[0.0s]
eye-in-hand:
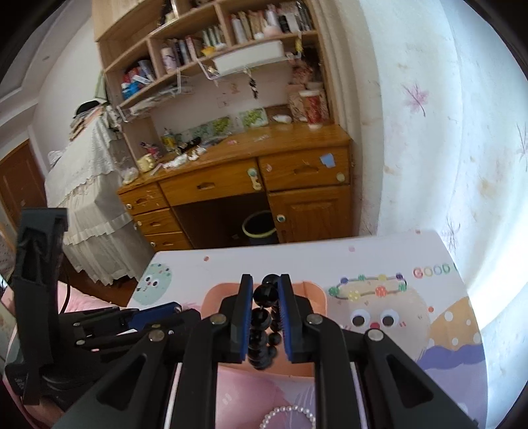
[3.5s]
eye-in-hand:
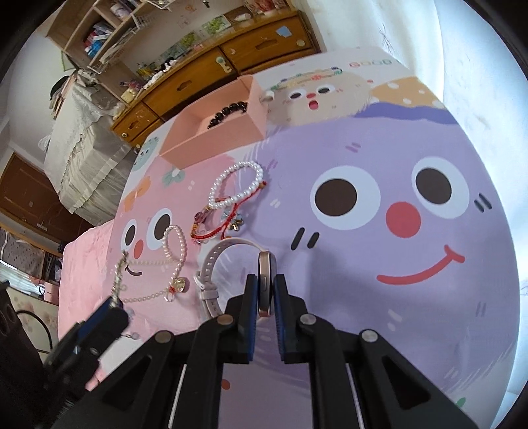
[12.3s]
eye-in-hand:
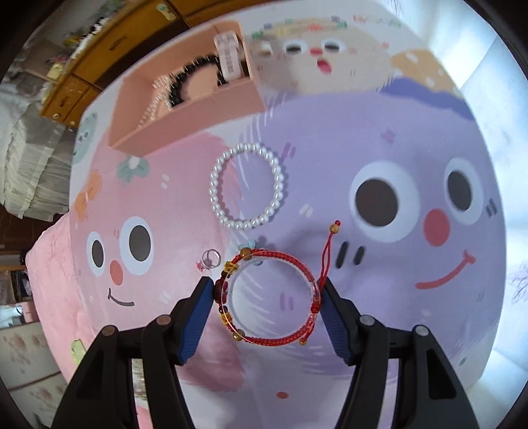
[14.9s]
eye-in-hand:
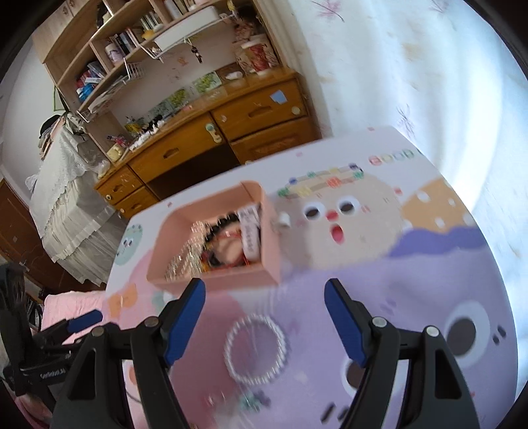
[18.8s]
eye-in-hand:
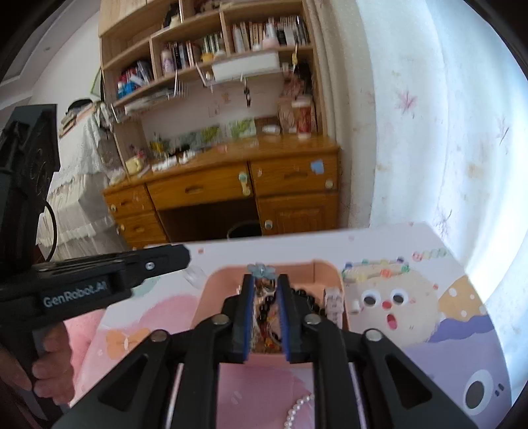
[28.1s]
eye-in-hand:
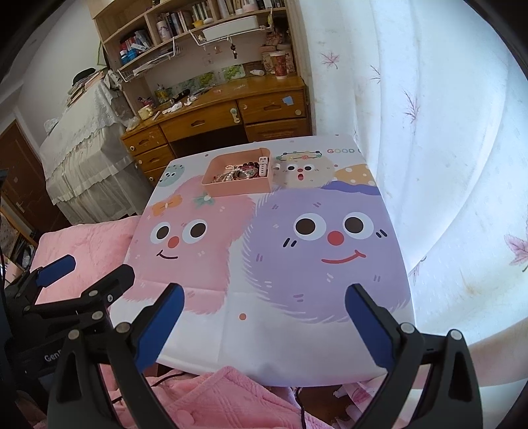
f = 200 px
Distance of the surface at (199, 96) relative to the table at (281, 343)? 52.3 in
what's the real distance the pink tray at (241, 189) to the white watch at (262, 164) 3.2 in
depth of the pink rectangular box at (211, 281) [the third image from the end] 8.1 in
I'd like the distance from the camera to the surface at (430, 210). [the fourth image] 7.4 in
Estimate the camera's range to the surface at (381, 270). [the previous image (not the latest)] 11.0 in
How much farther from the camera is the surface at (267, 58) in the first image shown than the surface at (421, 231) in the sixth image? 14.7 in
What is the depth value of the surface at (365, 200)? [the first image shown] 23.7 in
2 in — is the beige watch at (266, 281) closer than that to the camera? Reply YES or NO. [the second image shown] NO
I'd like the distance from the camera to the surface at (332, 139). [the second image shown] 8.1 in
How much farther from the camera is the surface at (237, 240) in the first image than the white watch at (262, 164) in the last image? 42.3 in
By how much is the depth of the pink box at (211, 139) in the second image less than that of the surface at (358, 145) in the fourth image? 1.9 in
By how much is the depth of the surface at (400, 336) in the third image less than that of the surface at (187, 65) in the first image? 24.1 in
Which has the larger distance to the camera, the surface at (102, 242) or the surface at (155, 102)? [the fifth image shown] The surface at (102, 242)
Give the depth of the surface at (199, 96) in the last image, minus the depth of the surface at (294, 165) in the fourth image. 27.5 in
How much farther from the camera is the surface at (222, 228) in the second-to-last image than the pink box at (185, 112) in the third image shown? 48.6 in
